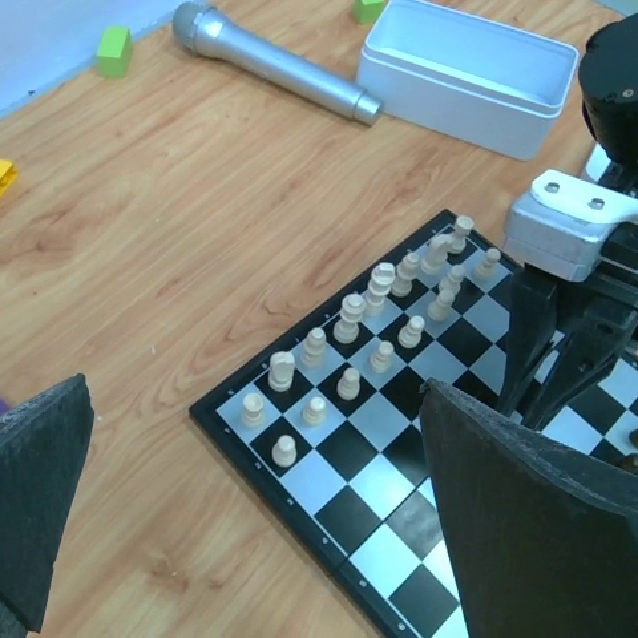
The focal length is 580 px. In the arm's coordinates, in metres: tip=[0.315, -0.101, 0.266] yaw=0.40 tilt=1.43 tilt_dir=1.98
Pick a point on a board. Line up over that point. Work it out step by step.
Board: at (351, 499)
Going straight down, the gripper lands at: (265, 556)
Offset right in the picture ≈ 0.056 m
Offset up in the picture ≈ 0.033 m
Picture right, in the arm's axes = (cos(yaw), sin(yaw)) = (cos(0.40), sin(0.40)) = (0.921, 0.389)
Picture up, in the arm's axes = (-sin(yaw), cos(yaw)) = (-0.389, 0.921)
Move = offset right × picture right + offset up × picture up = 0.056 × (0.921, 0.389) + 0.033 × (-0.389, 0.921) = (0.039, 0.052) m
New position = tip + move = (0.315, -0.101) + (0.039, 0.052) = (0.354, -0.049) m
Length of the move = √(0.039² + 0.052²) = 0.065 m
Lined up before the move (within 0.02 m)? 0.065 ≥ 0.02, so no
